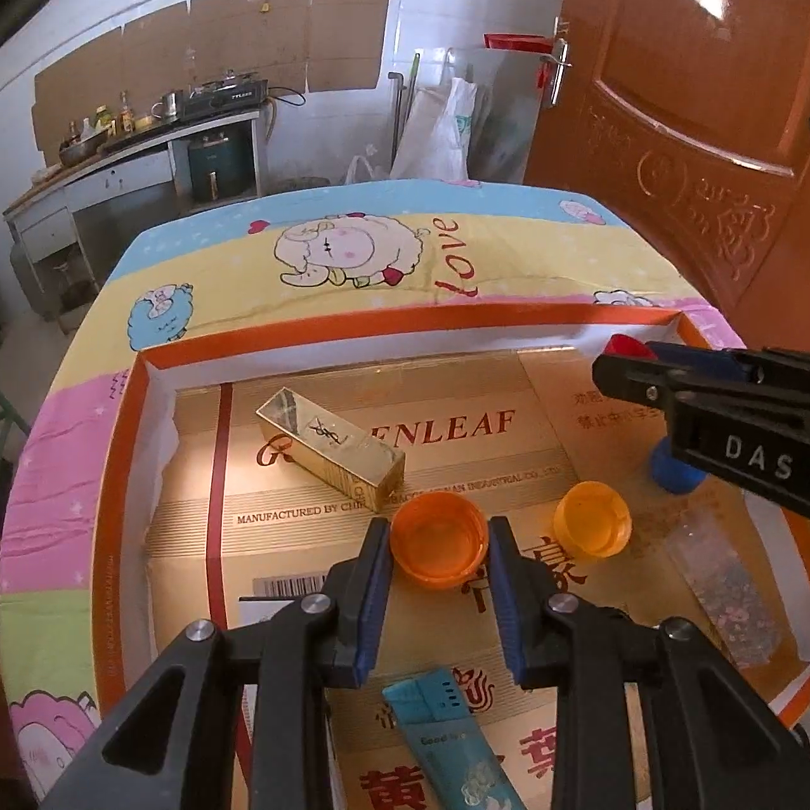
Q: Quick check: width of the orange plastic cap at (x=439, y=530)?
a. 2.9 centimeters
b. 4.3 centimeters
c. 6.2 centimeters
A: a.
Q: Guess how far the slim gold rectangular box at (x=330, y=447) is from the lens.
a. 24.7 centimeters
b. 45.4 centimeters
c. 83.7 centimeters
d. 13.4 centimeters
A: d.
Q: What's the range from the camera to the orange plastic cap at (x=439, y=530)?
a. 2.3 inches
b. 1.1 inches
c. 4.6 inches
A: c.
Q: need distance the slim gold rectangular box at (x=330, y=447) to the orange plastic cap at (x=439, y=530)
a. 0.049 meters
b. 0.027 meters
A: a.
